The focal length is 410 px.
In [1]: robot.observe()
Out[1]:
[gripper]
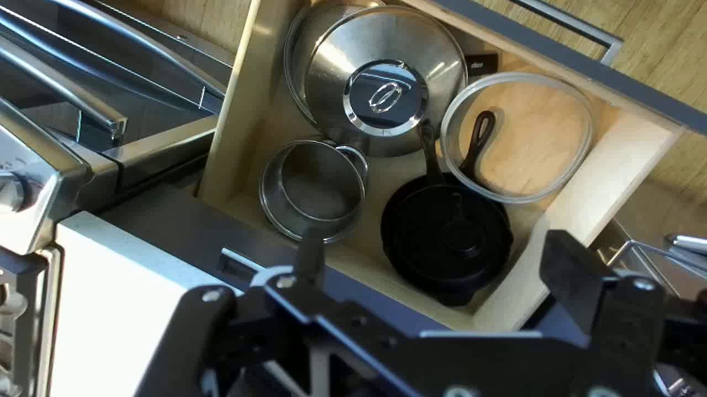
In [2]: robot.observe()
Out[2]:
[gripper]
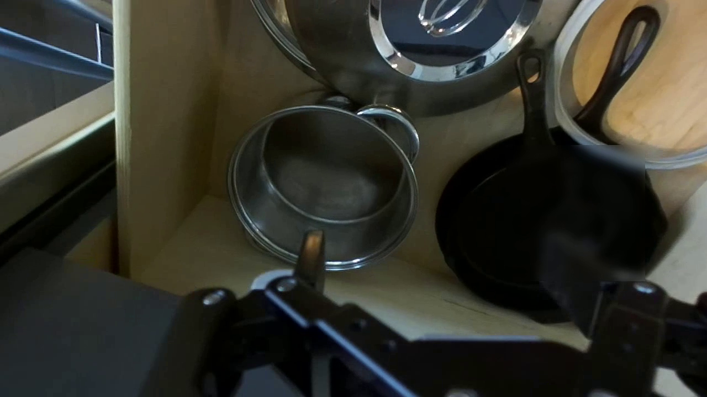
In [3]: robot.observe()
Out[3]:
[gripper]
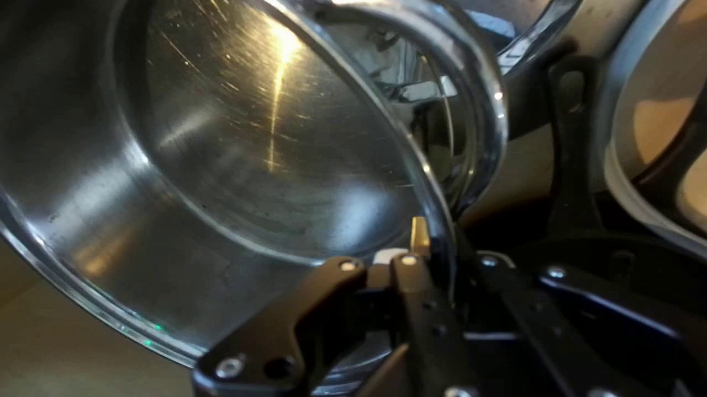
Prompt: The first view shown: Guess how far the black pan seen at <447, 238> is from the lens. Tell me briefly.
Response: Around 32.3 in.

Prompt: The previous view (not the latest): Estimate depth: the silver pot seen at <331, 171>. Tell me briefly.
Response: Around 21.1 in.

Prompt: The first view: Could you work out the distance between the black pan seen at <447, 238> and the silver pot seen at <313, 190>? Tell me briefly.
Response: Approximately 11.9 in.

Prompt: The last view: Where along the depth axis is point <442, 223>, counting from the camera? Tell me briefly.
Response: 5.3 in or so.

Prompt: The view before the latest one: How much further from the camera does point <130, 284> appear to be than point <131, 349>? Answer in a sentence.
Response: The gap is 1.7 in.

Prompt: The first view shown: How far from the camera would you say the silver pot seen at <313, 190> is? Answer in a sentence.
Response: It's roughly 35.0 in from the lens.

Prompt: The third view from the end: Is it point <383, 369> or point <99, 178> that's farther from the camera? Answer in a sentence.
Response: The farther one is point <99, 178>.

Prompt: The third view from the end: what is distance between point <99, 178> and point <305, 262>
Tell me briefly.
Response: Straight line: 19.0 in.

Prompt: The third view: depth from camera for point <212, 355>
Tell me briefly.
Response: Looks like 3.4 in.

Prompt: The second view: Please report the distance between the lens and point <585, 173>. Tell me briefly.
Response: Maybe 17.8 in.

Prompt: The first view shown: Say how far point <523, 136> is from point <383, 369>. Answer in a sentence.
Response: I get 29.4 in.

